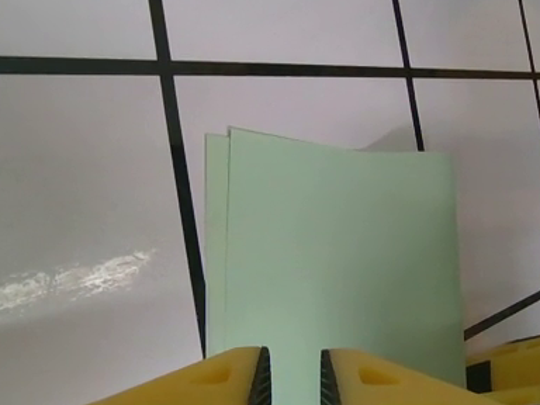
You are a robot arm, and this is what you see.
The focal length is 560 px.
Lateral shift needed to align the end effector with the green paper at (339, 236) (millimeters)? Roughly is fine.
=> right 14 mm
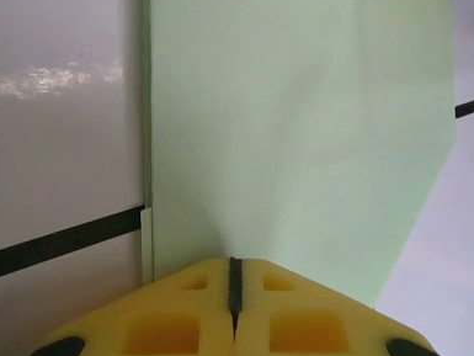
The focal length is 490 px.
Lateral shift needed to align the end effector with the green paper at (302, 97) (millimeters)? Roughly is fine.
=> right 14 mm
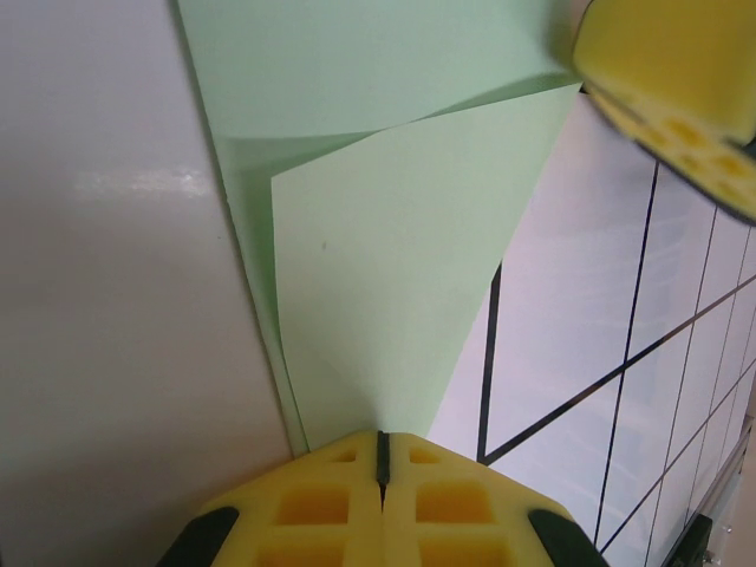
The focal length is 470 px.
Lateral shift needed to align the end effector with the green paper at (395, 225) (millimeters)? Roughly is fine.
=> right 2 mm
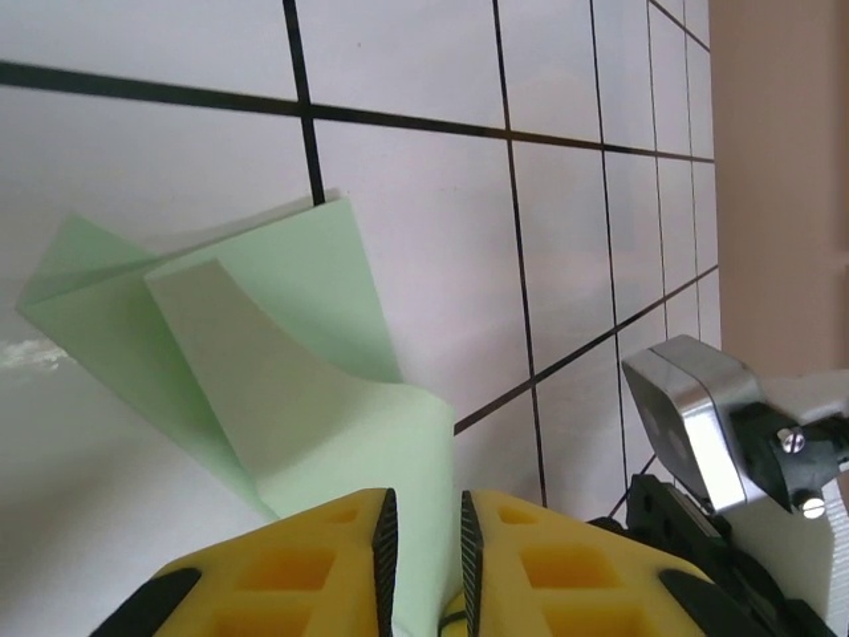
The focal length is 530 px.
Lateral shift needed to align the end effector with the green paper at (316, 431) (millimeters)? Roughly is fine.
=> left 28 mm
